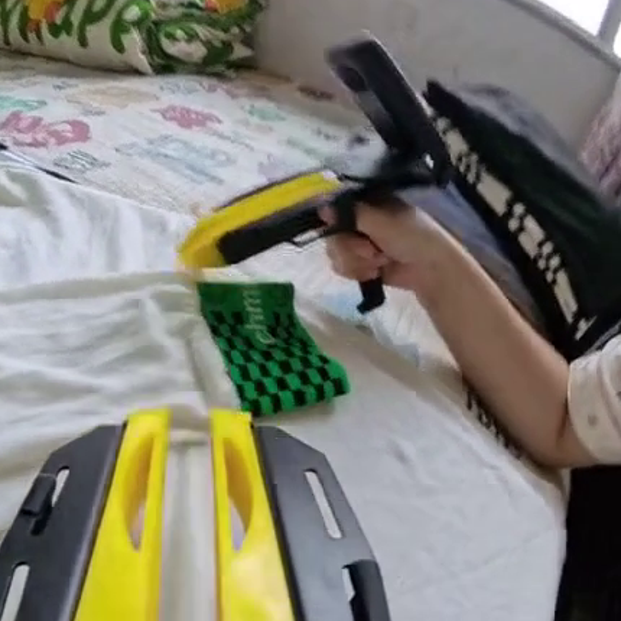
The distance between the camera and the surface at <503, 587> comes out to 12.2 in.
Out of the surface at <324, 122> and the surface at <78, 85>, closest to the camera is the surface at <78, 85>.
Looking through the camera, the surface at <54, 101> is about 37.0 in away.
The surface at <451, 101> sits 30.6 in from the camera.
The surface at <120, 348> lies at roughly 11.8 in from the camera.
The surface at <507, 524> is at a depth of 14.3 in.
